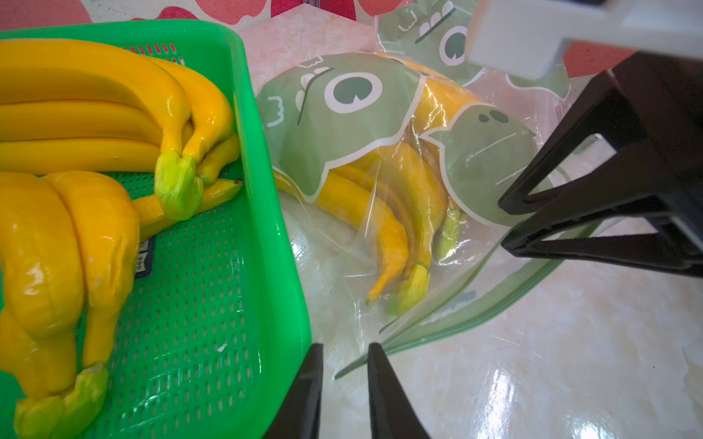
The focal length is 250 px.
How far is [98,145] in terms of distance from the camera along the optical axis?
0.218m

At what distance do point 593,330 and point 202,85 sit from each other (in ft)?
1.278

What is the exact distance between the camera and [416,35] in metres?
0.359

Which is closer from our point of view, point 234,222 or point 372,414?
point 372,414

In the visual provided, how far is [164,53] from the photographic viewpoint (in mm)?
258

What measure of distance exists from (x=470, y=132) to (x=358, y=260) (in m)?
0.132

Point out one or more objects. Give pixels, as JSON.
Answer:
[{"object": "banana", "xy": [362, 204]}]

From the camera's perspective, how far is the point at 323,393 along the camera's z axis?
0.562 ft

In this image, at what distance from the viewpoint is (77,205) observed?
154 millimetres

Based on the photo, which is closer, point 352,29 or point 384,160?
point 384,160

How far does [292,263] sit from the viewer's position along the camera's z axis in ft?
0.396

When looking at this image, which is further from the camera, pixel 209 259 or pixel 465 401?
pixel 209 259

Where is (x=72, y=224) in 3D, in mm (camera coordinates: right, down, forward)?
(-166, 5, 148)

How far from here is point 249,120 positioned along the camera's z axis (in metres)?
0.177

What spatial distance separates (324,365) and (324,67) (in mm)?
220

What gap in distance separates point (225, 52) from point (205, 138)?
0.374 feet

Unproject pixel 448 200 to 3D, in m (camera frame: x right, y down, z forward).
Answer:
(0.072, -0.010, 0.176)

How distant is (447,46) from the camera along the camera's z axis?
0.355 m
